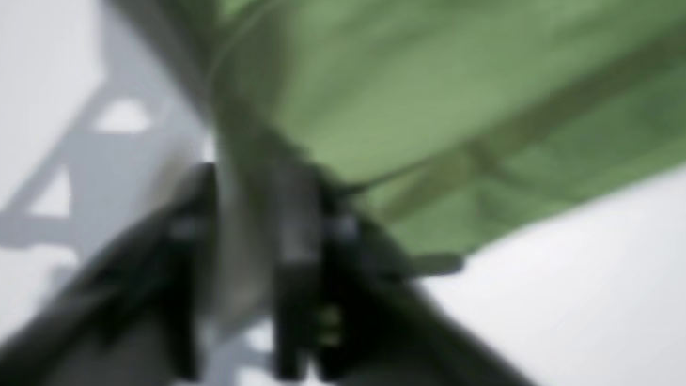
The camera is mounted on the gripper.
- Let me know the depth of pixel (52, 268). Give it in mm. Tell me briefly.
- The range from the camera to pixel (52, 268) is 181 millimeters.
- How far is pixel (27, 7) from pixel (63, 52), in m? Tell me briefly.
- The distance separating pixel (27, 7) and pixel (63, 52) is roughly 0.018 meters.
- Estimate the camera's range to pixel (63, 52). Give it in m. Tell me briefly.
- Along the camera's viewing axis, pixel (63, 52) is 0.166 meters out.
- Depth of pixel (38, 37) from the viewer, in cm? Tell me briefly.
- The range from the camera to pixel (38, 37) is 16.4 centimeters.
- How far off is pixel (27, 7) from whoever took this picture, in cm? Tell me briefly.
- Pixel (27, 7) has a depth from the camera of 16.2 centimeters.
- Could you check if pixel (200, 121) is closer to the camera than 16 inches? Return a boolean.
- True
